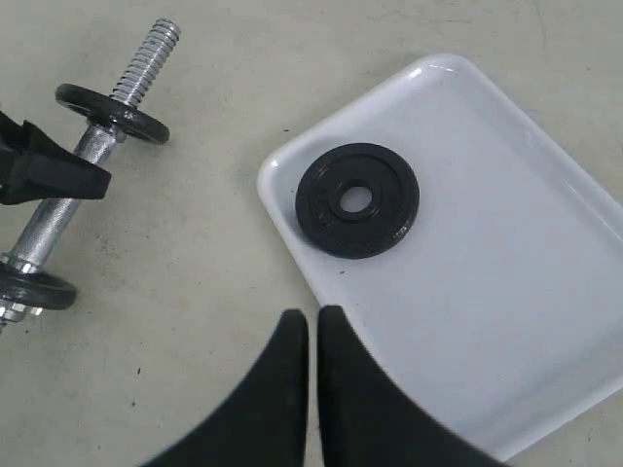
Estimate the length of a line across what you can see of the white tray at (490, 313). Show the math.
Physical size ≈ 26.3 cm
Edges: (336, 113), (605, 396)
Apparent size = sqrt((605 - 336)^2 + (396 - 113)^2) = 390 px
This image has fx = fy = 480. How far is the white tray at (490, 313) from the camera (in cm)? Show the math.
Depth = focal length * physical size / apparent size = 480 * 26.3 / 390 = 32.4 cm
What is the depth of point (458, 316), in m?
0.313
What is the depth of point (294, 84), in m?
0.431
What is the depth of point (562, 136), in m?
0.346
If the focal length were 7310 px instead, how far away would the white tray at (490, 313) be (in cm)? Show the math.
Depth = focal length * physical size / apparent size = 7310 * 26.3 / 390 = 493.0 cm
